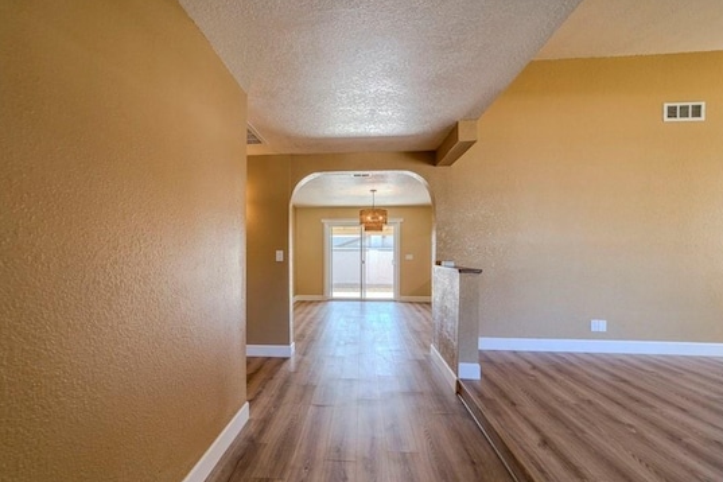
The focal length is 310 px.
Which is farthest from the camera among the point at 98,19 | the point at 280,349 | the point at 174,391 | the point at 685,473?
the point at 280,349

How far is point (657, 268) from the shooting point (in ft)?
11.8

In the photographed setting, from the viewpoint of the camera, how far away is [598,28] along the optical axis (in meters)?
3.18

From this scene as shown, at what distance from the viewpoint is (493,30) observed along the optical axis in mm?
1664

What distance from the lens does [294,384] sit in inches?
108

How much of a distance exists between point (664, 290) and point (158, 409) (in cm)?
472

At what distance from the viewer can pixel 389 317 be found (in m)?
5.90

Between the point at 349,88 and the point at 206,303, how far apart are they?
1.68 metres

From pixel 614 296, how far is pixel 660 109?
6.72ft

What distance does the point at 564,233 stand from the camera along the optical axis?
361 centimetres

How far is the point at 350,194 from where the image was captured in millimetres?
6556

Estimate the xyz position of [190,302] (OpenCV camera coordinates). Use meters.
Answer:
(-0.85, 0.30, 1.43)

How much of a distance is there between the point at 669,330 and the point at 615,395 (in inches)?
67.6

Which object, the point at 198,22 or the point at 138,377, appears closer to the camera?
the point at 138,377

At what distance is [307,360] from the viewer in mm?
3412

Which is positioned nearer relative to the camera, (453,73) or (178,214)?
(178,214)

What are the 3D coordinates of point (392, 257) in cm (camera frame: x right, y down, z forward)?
(75, 46, 822)

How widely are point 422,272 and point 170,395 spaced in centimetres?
717

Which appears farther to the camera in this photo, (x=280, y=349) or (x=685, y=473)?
(x=280, y=349)

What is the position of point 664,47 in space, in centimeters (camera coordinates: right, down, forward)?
(305, -196, 353)

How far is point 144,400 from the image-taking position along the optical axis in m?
1.10

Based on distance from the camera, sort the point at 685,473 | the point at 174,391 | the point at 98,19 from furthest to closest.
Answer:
the point at 685,473 > the point at 174,391 > the point at 98,19

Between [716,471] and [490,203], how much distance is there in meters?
2.51
